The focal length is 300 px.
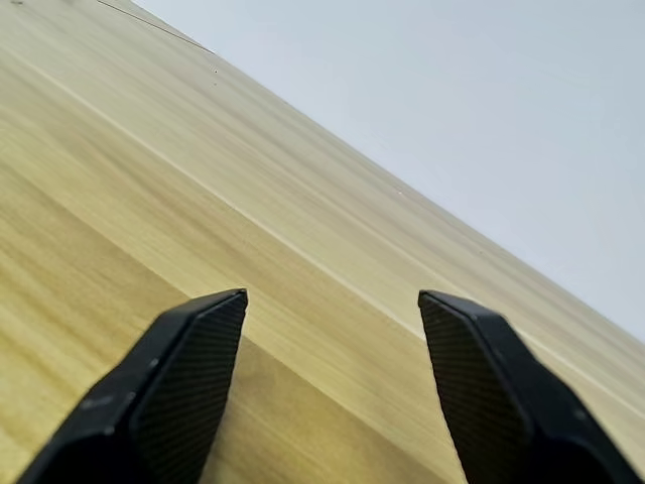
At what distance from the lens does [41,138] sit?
15.0 cm

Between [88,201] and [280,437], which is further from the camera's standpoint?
[88,201]

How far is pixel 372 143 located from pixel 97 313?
0.42 meters

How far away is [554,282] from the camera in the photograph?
449 mm

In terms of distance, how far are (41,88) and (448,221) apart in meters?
0.43

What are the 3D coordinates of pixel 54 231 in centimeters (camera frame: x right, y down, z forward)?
(-10.5, -1.2, 11.7)

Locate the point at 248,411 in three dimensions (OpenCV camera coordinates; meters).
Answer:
(-0.026, 0.049, 0.100)

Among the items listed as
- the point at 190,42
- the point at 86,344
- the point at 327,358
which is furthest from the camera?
the point at 190,42

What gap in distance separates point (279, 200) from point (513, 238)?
1.227ft

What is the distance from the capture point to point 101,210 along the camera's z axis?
0.14m

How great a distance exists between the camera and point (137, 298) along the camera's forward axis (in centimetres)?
11.4

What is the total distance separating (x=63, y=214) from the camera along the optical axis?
0.409 feet

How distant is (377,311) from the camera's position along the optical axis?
17.8 cm

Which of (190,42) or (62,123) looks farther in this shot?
(190,42)

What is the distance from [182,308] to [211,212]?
11.0 cm

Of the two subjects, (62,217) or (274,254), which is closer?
(62,217)

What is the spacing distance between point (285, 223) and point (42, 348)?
135 mm

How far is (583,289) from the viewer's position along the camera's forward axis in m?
0.44

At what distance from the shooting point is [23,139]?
0.14 meters

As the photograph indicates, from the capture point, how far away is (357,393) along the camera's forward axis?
0.12 metres

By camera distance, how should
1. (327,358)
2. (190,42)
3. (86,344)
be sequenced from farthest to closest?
(190,42)
(327,358)
(86,344)

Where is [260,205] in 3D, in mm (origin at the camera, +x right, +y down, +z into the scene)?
(-45, -38, 204)

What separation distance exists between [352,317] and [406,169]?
1.142 ft
